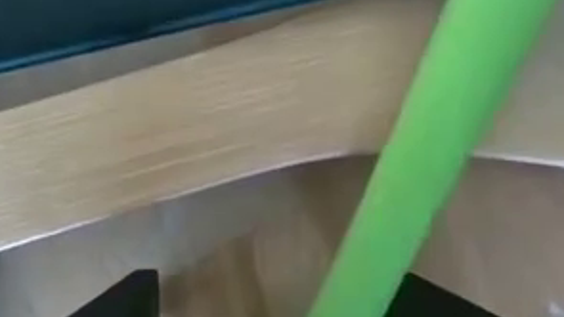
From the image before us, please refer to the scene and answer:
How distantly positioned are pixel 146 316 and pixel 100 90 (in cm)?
3.4

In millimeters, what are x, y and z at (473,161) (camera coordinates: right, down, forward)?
(32, 1, 108)

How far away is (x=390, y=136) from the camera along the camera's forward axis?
8.5 centimetres

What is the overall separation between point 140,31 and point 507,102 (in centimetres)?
5.5

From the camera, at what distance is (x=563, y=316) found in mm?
110

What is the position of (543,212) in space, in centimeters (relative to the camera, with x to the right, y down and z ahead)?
(4.4, 0.9, 10.9)

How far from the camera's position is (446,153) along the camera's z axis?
83mm

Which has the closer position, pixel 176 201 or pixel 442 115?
pixel 442 115

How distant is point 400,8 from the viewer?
0.295 feet

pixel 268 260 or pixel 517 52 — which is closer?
pixel 517 52

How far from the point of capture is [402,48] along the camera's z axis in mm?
90

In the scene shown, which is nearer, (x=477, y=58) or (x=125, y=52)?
(x=477, y=58)

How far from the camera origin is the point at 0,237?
84mm

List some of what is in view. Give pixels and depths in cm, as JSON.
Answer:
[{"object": "green silicone utensil", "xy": [406, 203], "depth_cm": 8.5}, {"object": "wooden spatula", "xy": [81, 153], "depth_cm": 8.6}]

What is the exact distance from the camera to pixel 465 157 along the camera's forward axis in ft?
0.278

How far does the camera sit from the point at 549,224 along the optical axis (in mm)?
109

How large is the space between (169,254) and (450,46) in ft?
0.191

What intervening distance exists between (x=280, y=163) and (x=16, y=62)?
3.9cm
